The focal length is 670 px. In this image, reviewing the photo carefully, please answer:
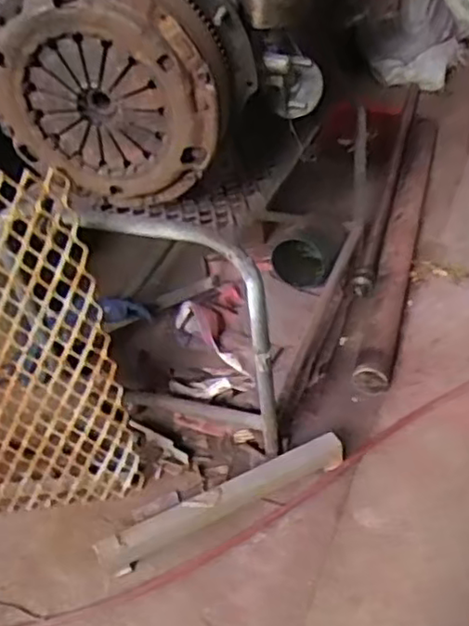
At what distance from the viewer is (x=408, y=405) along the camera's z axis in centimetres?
137.0

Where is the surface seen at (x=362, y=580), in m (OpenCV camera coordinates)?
(0.214, 0.445, 1.072)

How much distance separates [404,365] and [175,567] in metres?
0.647

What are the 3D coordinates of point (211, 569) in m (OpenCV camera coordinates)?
(-0.037, 0.437, 1.132)

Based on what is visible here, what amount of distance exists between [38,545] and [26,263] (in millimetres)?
540

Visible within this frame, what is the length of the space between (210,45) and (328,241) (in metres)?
0.949

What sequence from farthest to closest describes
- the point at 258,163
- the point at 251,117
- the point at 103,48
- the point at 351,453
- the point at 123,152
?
the point at 351,453 → the point at 258,163 → the point at 251,117 → the point at 123,152 → the point at 103,48

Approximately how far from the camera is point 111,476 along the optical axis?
127.5 centimetres

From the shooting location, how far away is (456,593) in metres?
1.018

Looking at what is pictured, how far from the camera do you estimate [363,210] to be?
1.766 m

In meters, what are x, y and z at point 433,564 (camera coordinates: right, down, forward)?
(0.332, 0.420, 1.065)

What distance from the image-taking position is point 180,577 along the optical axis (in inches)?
44.90

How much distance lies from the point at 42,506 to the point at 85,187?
2.109 feet

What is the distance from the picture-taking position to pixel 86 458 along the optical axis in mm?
1235

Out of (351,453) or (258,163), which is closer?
(258,163)

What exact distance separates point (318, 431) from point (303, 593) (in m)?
0.355

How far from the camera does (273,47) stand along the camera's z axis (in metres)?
0.947

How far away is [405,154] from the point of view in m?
2.246

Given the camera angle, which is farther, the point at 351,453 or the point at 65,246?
the point at 351,453

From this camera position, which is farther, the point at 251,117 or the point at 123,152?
the point at 251,117

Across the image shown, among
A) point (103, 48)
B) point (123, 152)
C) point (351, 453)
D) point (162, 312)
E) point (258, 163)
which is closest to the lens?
point (103, 48)

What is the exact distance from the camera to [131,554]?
1137 millimetres

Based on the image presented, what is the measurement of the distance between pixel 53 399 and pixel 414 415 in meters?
0.700
